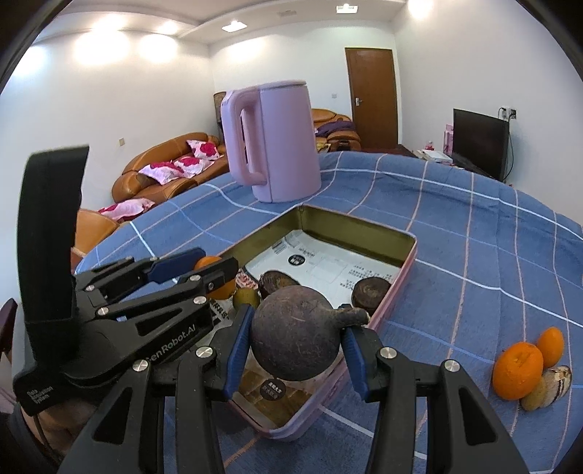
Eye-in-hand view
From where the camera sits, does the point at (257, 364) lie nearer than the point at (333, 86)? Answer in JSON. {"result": true}
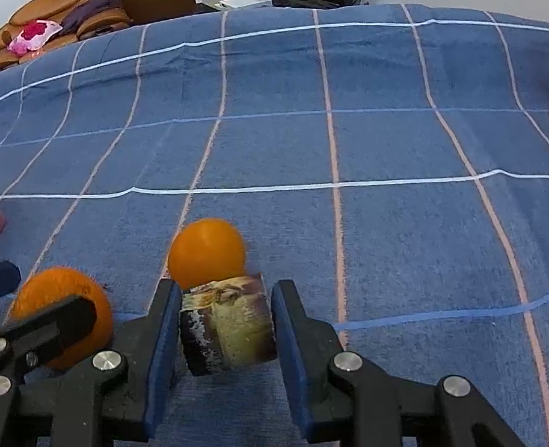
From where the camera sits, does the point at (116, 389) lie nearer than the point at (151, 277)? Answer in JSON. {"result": true}
